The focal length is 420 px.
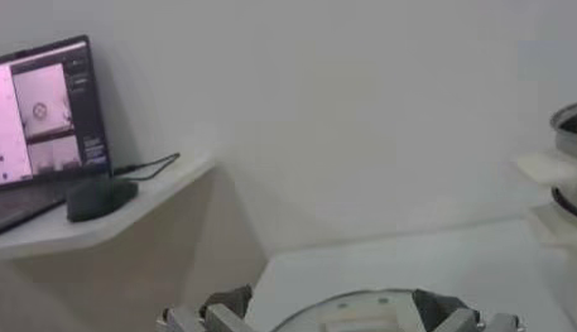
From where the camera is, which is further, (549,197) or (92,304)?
(92,304)

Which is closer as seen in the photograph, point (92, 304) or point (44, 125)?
point (44, 125)

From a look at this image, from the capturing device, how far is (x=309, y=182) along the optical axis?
754 millimetres

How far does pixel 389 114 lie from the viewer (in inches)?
27.22

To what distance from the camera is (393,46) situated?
0.665 metres

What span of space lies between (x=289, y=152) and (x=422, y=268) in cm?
30.3

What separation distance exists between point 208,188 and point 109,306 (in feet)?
1.252

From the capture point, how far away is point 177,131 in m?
0.792

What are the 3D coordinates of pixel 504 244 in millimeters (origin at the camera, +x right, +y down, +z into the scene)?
(333, 120, 610)

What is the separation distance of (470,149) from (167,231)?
59.6cm

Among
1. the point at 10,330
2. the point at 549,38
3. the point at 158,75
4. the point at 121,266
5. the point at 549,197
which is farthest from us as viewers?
the point at 10,330

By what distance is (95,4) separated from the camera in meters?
0.771

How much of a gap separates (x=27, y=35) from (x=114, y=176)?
1.013 feet

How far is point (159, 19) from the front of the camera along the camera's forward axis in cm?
74.8

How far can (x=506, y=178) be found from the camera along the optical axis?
66.9 cm

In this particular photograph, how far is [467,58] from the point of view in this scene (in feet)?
2.105

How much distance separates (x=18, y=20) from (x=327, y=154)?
24.60 inches

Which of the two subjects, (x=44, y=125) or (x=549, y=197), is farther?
(x=44, y=125)

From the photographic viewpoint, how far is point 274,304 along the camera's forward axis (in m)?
0.608

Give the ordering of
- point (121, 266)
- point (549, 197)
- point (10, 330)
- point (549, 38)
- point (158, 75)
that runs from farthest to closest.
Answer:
point (10, 330)
point (121, 266)
point (158, 75)
point (549, 197)
point (549, 38)

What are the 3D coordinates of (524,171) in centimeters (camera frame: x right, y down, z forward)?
(21.4, 0.4, 36.1)

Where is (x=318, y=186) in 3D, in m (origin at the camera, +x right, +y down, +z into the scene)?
(0.056, 0.037, 0.752)

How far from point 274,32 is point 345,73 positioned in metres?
0.136
